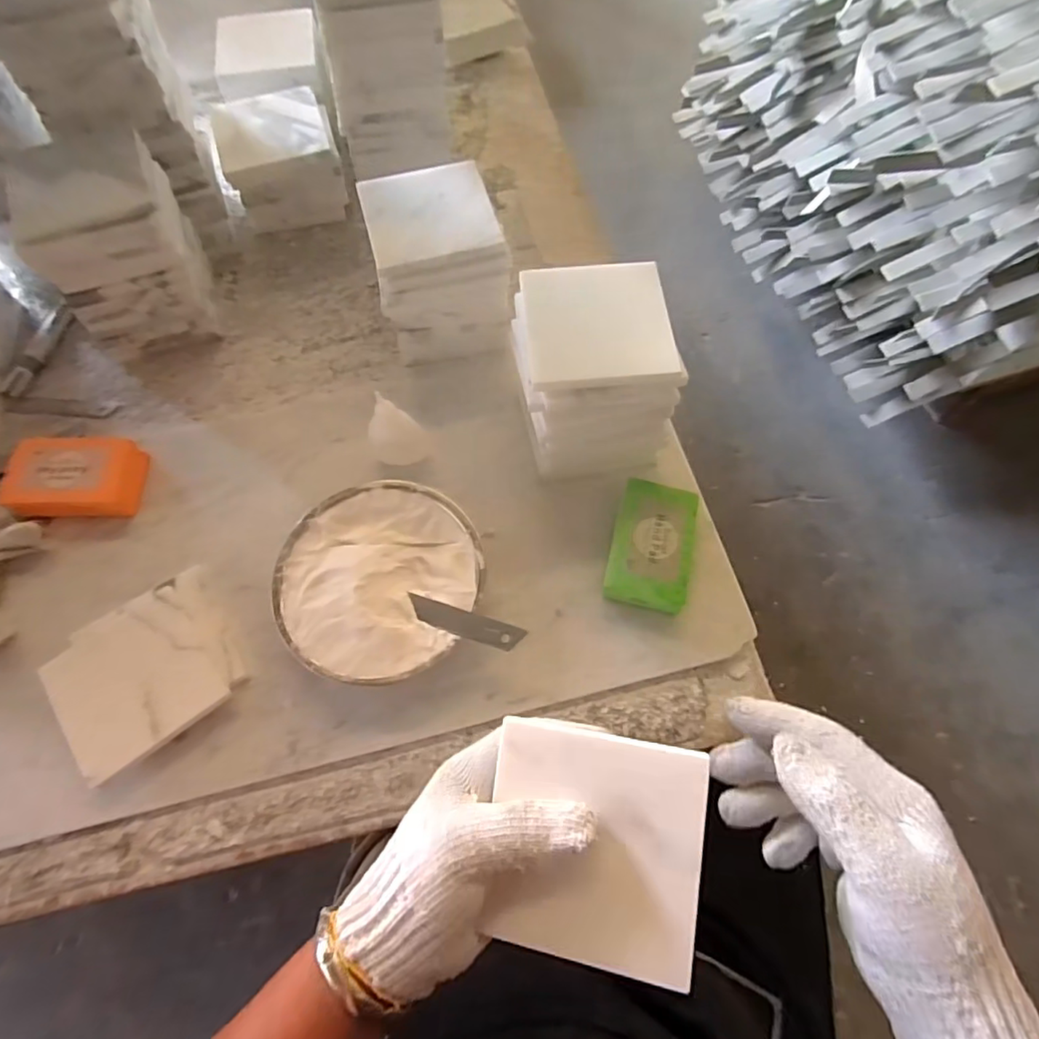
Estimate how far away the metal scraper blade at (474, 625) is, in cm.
39.7
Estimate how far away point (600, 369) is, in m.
0.396
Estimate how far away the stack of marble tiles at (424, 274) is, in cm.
51.0
